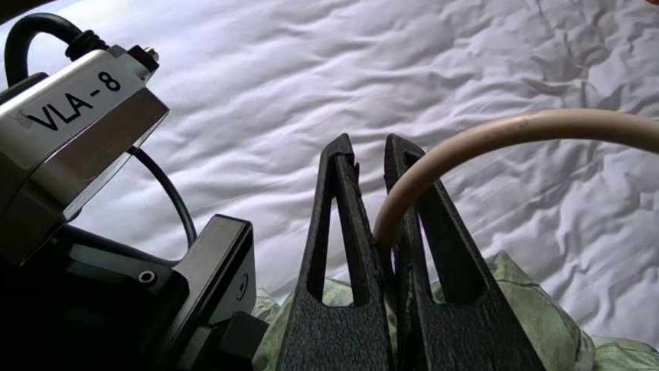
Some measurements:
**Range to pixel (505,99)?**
It's about 25.1 inches away.

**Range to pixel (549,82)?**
It's about 25.6 inches away.

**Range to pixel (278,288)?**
It's about 21.1 inches away.

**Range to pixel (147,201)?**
It's about 22.5 inches away.

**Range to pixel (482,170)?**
It's about 23.6 inches away.

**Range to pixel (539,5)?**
It's about 27.6 inches away.

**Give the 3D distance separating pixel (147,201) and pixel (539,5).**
Roughly 23.7 inches.

